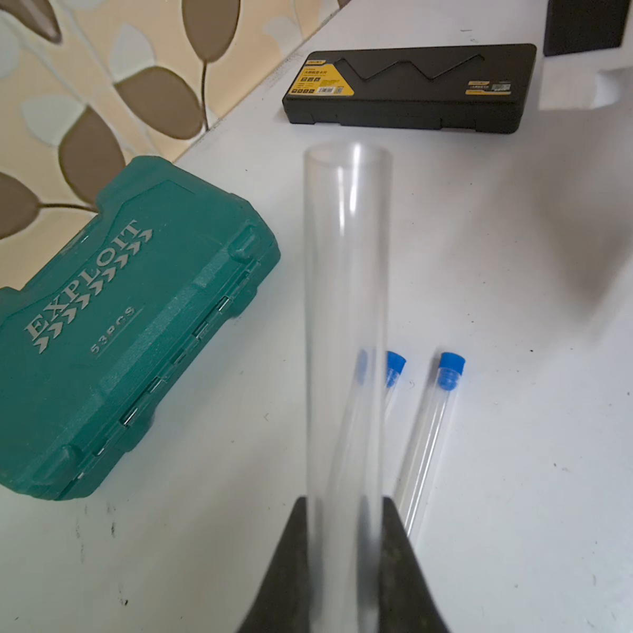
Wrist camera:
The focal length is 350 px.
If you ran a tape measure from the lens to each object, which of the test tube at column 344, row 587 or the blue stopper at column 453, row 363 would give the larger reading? The blue stopper.
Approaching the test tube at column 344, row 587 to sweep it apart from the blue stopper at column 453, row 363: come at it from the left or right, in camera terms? Right.
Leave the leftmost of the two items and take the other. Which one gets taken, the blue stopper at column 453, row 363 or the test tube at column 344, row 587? The blue stopper.
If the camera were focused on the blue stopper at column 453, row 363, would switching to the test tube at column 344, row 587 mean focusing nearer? Yes.
